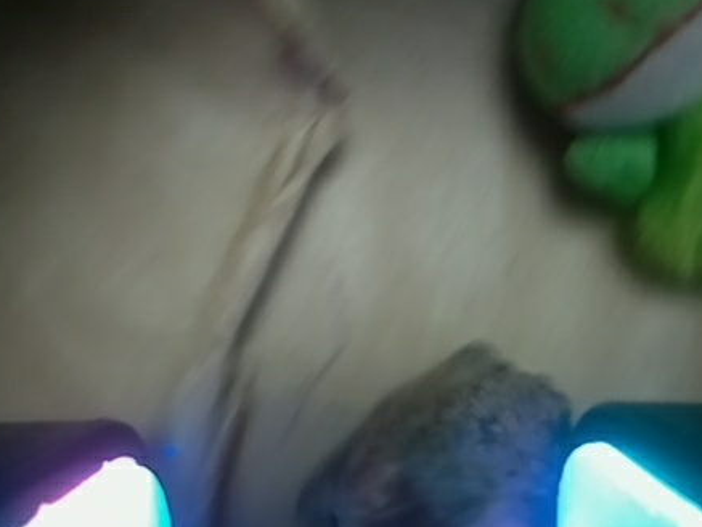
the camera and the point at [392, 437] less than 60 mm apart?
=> No
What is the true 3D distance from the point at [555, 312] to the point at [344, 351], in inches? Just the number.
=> 1.4
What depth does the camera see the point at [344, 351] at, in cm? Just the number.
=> 8.3
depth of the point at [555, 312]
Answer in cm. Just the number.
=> 8.7
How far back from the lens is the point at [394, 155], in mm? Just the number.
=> 87
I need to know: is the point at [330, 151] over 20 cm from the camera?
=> No
